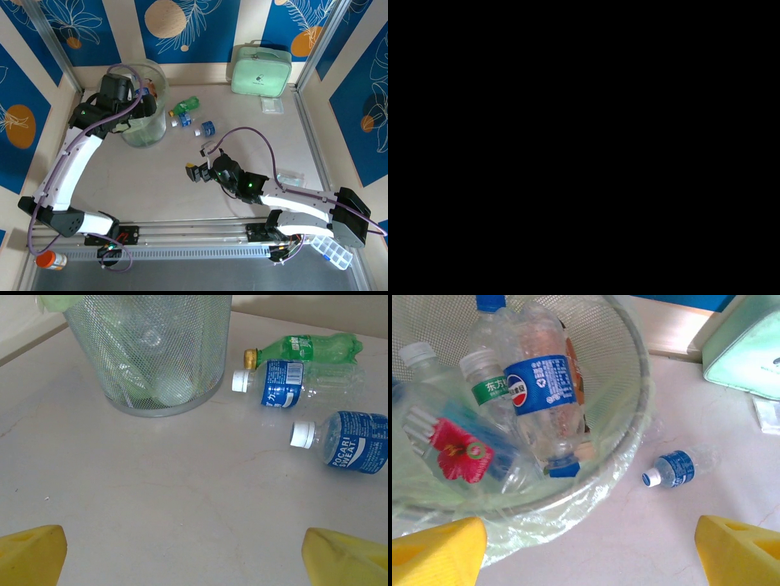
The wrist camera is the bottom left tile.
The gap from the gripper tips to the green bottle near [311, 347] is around 36.2 cm.
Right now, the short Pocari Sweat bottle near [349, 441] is 23.4 cm from the gripper tips.
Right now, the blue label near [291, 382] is 28.9 cm from the gripper tips.
